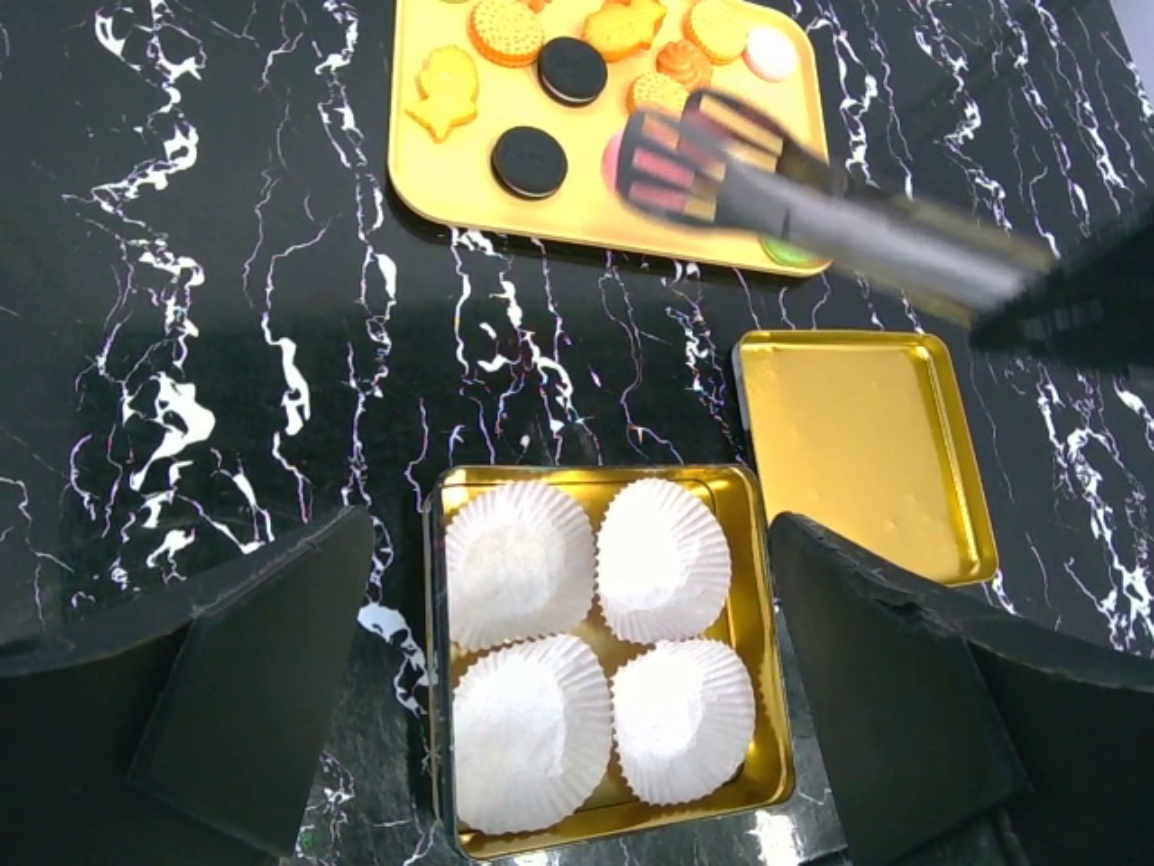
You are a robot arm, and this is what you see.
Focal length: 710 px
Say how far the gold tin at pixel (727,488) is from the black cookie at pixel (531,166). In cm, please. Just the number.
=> 22.6
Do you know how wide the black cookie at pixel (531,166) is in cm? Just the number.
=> 4.4
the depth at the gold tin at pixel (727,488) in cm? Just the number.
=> 38.9
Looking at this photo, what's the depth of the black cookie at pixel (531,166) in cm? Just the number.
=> 42.7
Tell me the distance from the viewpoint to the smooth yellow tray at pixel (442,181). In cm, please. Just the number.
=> 41.5
